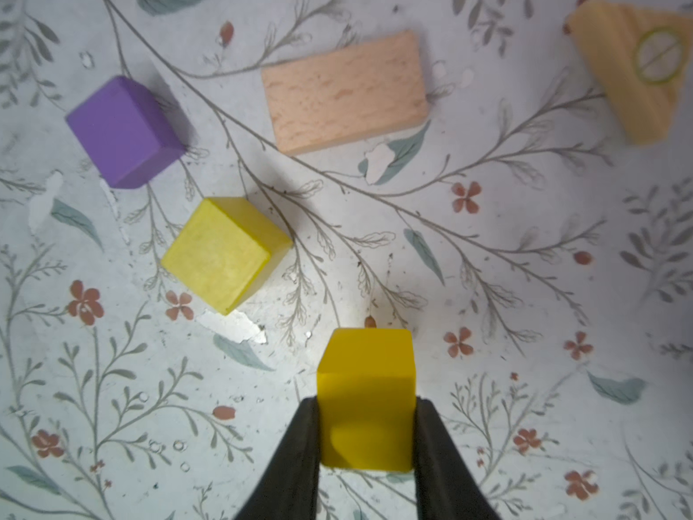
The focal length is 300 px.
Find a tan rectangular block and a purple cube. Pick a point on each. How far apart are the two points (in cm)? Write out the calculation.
Tan rectangular block: at (345, 90), depth ~ 11.2 cm
Purple cube: at (125, 132), depth ~ 11.5 cm
Difference across the image ~ 8.7 cm
Depth difference = 11.5 - 11.2 = 0.3 cm
Straight-line distance = sqrt(difference across the image**2 + depth difference**2) = sqrt(8.7**2 + 0.3**2) = 8.7 cm
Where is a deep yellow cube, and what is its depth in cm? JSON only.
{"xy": [366, 393], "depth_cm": 8.5}
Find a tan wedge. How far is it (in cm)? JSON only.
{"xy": [635, 67], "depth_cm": 10.7}
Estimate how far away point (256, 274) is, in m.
0.11
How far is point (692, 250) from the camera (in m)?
0.13
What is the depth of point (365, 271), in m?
0.14
